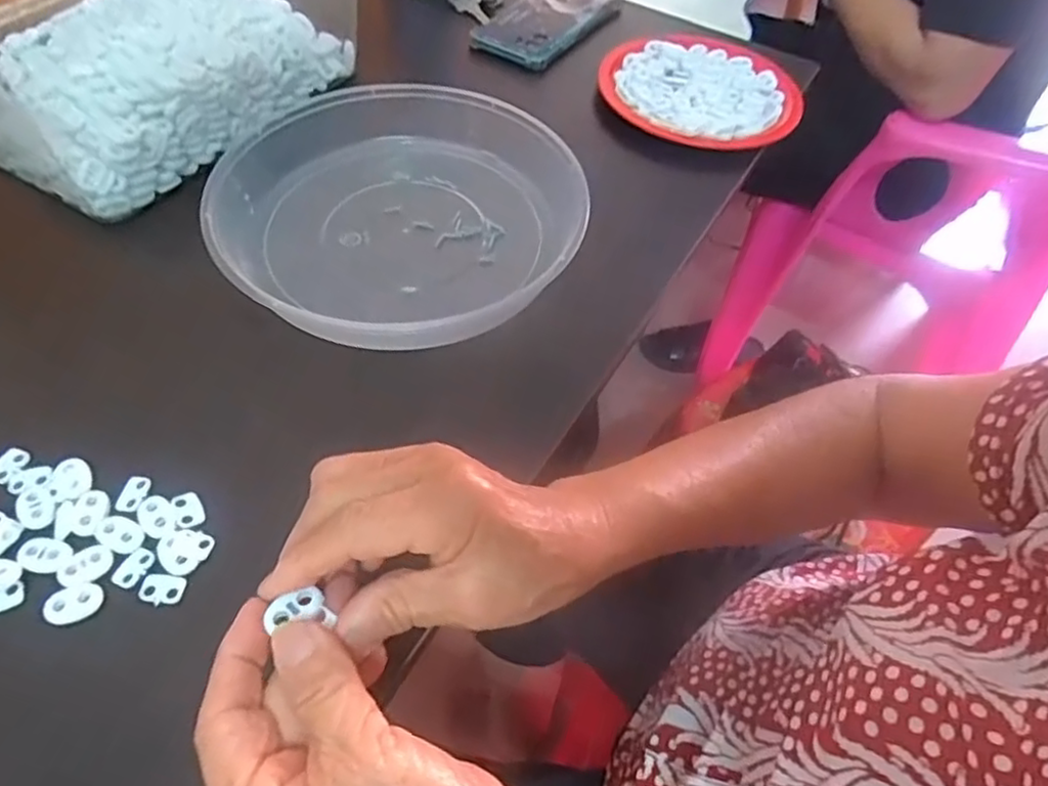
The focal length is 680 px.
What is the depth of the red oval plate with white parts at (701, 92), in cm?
56.5
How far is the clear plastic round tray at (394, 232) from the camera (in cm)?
44.2
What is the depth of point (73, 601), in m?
0.30
